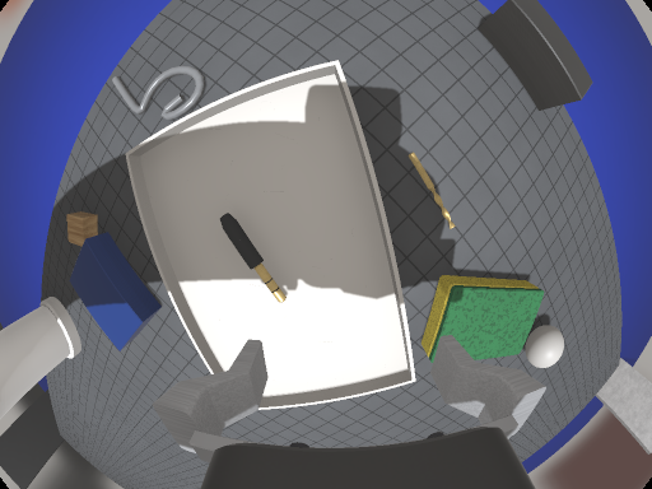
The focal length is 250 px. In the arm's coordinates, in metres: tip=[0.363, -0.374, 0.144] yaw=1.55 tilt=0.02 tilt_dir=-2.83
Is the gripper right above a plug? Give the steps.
Plug: pixel (250, 254)
Where the gripper would land: (344, 292)
Gap right in the picture ≈ -0.060 m
Gap up in the picture ≈ 0.031 m
Picture right, in the arm's axes = (cos(yaw), sin(yaw)) = (cos(1.55), sin(1.55)) = (0.021, 1.000)
Picture up, in the arm's axes = (-sin(yaw), cos(yaw)) = (-1.000, 0.021)
Move = gap right × picture right + gap up × picture up = -0.060 × (0.021, 1.000) + 0.031 × (-1.000, 0.021) = (-0.032, -0.059) m
Target = tip + move = (0.363, -0.374) + (-0.032, -0.059) = (0.331, -0.433) m
Distance to move = √((-0.032)² + (-0.059)²) = 0.067 m
Lined up (within 0.02 m)? 0.067 ≥ 0.02, so no
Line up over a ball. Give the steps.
Ball: pixel (544, 347)
Where the gripper would land: (344, 292)
Gap right in the picture ≈ 0.183 m
Gap up in the picture ≈ -0.053 m
Picture right, in the arm's axes = (cos(yaw), sin(yaw)) = (cos(1.55), sin(1.55)) = (0.021, 1.000)
Picture up, in the arm's axes = (-sin(yaw), cos(yaw)) = (-1.000, 0.021)
Move = gap right × picture right + gap up × picture up = 0.183 × (0.021, 1.000) + (-0.053) × (-1.000, 0.021) = (0.057, 0.182) m
Target = tip + move = (0.363, -0.374) + (0.057, 0.182) = (0.420, -0.192) m
Distance to move = √(0.057² + 0.182²) = 0.191 m
Already lined up (within 0.02 m)? 0.191 ≥ 0.02, so no
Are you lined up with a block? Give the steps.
Block: pixel (529, 61)
Where the gripper would land: (344, 292)
Gap right in the picture ≈ 0.139 m
Gap up in the picture ≈ 0.178 m
Picture right, in the arm's axes = (cos(yaw), sin(yaw)) = (cos(1.55), sin(1.55)) = (0.021, 1.000)
Picture up, in the arm's axes = (-sin(yaw), cos(yaw)) = (-1.000, 0.021)
Move = gap right × picture right + gap up × picture up = 0.139 × (0.021, 1.000) + 0.178 × (-1.000, 0.021) = (-0.175, 0.143) m
Target = tip + move = (0.363, -0.374) + (-0.175, 0.143) = (0.188, -0.231) m
Distance to move = √((-0.175)² + 0.143²) = 0.226 m
Lined up (within 0.02 m)? 0.226 ≥ 0.02, so no
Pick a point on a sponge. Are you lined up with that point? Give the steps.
Sponge: pixel (483, 315)
Where the gripper would land: (344, 292)
Gap right in the picture ≈ 0.098 m
Gap up in the picture ≈ -0.011 m
Picture right, in the arm's axes = (cos(yaw), sin(yaw)) = (cos(1.55), sin(1.55)) = (0.021, 1.000)
Picture up, in the arm's axes = (-sin(yaw), cos(yaw)) = (-1.000, 0.021)
Move = gap right × picture right + gap up × picture up = 0.098 × (0.021, 1.000) + (-0.011) × (-1.000, 0.021) = (0.013, 0.098) m
Target = tip + move = (0.363, -0.374) + (0.013, 0.098) = (0.376, -0.276) m
Distance to move = √(0.013² + 0.098²) = 0.099 m
Lined up (within 0.02 m)? 0.099 ≥ 0.02, so no
